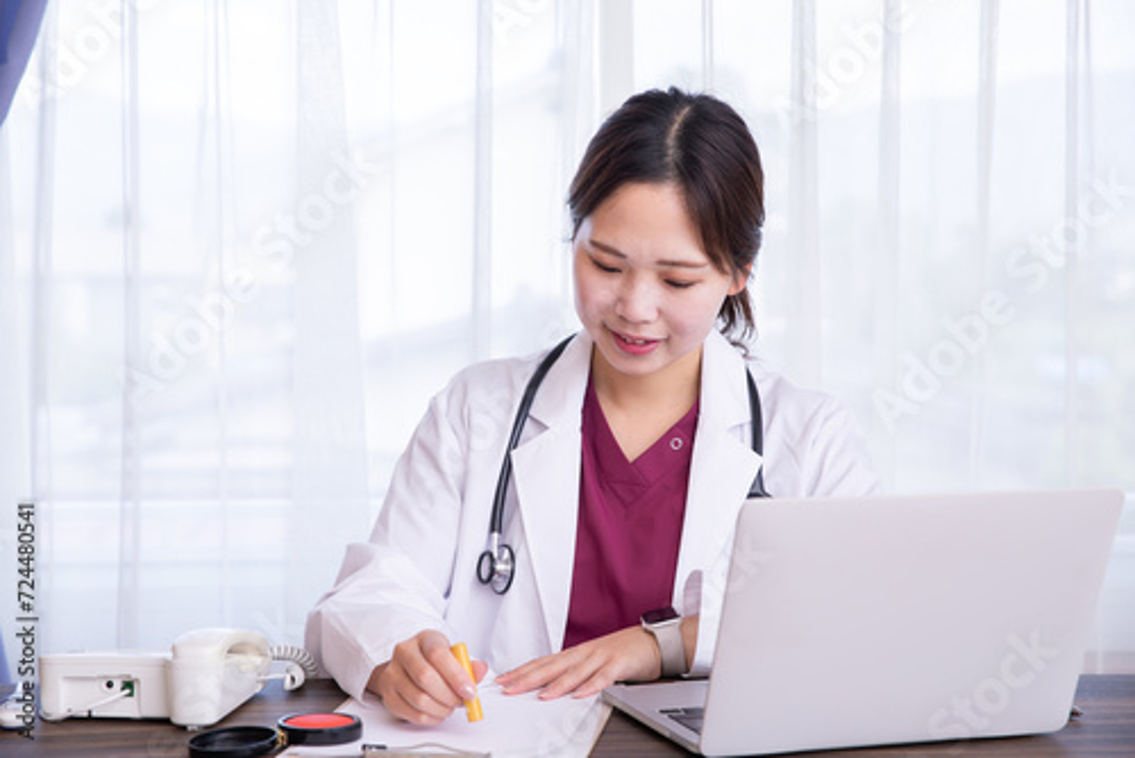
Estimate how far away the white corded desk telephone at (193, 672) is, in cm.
118.2
